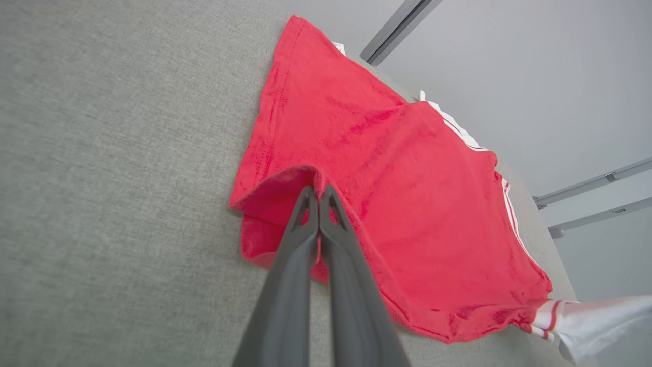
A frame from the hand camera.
1. Give the 3D distance separating the spot at pixel <405, 332> and the spot at pixel <110, 308>. In cm, please. A rough figure will do. Spell it out.
nineteen centimetres
2. How far does the camera sit from the spot at pixel <164, 22>? In cm, please. A rough figure will do. Spell it out.
nineteen centimetres
3. Judging from the image, how far is the spot at pixel <415, 42> from the spot at pixel <491, 141>? In cm, please. A rough figure will do. Spell it out.
forty-eight centimetres
4. At what distance from the camera does the spot at pixel <240, 145> appear? In cm, please. A rough figure will do. Spell it out.
eighteen centimetres
5. Does the spot at pixel <415, 42> appear closer to the camera than the spot at pixel <491, 141> in this picture? Answer yes or no.
yes
6. Depth to the spot at pixel <233, 321>, please. In cm, please. A rough figure will do. Spell it out.
thirteen centimetres
